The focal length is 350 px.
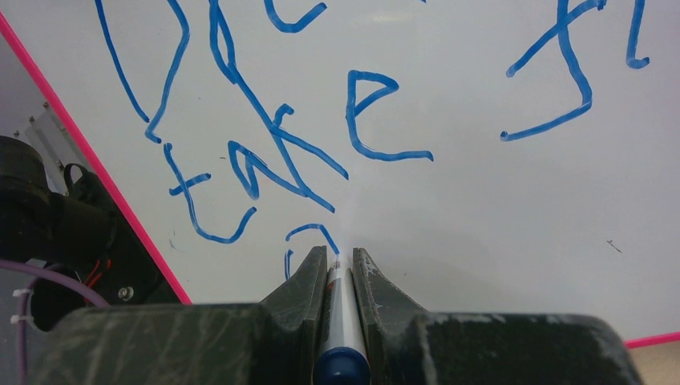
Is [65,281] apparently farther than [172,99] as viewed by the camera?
Yes

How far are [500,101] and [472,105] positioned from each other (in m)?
0.01

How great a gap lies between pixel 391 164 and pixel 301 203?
0.05m

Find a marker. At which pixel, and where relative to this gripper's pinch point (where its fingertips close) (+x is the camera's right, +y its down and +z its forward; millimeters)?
[342,318], offset (1, 4, -61)

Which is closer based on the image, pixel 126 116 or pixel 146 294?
pixel 126 116

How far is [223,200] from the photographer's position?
180mm

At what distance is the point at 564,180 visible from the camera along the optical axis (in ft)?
0.52

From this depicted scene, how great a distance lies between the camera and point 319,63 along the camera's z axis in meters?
0.15

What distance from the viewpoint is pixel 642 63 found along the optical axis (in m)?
0.14

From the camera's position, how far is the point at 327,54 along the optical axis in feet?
0.49

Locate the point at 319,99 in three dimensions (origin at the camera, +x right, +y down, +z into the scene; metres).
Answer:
(-0.012, -0.043, 0.156)

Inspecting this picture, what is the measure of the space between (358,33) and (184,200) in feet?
0.39

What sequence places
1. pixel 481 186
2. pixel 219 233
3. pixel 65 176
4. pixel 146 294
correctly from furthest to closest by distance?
pixel 65 176 → pixel 146 294 → pixel 219 233 → pixel 481 186

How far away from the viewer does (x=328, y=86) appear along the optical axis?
0.15 metres

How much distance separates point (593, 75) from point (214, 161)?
0.567 ft

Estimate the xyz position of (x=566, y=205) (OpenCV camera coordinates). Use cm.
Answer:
(10.4, 0.4, 16.3)

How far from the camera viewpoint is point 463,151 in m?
0.16

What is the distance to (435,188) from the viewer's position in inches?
6.54
